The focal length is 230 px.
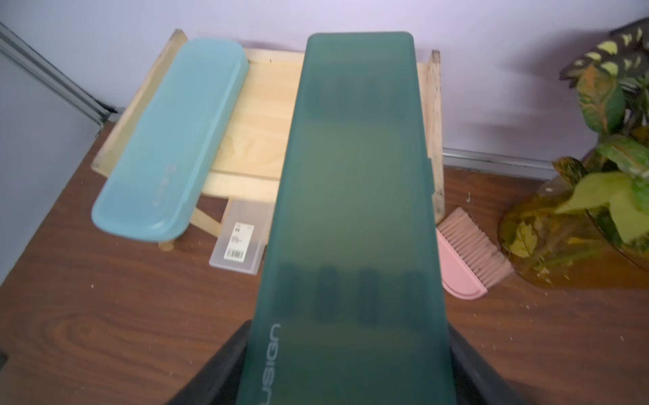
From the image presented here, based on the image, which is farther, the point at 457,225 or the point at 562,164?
the point at 457,225

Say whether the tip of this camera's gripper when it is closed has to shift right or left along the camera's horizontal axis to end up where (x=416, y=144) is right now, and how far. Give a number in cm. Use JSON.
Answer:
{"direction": "right", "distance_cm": 3.8}

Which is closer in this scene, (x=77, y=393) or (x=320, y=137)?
(x=320, y=137)

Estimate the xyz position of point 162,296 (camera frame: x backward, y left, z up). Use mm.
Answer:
(-392, 299, -151)

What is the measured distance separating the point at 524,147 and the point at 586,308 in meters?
0.271

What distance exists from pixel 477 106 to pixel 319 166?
0.379m

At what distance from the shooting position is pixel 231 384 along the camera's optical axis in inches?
2.72

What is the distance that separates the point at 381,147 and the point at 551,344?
1.497ft

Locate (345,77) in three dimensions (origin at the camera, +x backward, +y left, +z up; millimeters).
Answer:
(-133, -6, 68)

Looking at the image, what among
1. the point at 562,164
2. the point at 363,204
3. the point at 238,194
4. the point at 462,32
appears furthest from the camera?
the point at 462,32

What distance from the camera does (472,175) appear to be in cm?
47.0

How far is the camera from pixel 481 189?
45.7cm

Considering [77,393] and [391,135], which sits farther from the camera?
[77,393]

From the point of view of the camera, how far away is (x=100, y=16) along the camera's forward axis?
329 millimetres

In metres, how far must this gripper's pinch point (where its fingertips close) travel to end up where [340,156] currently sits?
0.072

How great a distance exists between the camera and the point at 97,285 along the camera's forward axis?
1.322 feet

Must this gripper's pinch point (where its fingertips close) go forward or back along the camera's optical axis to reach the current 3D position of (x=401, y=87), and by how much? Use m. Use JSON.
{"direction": "forward", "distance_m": 0.030}

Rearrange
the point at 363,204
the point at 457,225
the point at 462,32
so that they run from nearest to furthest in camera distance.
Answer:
1. the point at 363,204
2. the point at 462,32
3. the point at 457,225

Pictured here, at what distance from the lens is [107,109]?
0.513 m

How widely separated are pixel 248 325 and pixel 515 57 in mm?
400

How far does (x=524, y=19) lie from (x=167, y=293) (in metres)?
0.622

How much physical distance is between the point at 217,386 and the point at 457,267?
41.1 cm

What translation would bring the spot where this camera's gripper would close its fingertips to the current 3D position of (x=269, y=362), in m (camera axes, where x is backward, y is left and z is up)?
(0.029, 0.020, 0.007)

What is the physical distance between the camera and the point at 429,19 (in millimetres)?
269

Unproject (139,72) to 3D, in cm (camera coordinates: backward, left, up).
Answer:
(-40.2, 34.7, 21.7)

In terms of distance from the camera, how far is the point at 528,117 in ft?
1.219

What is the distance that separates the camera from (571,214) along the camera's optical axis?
280 millimetres
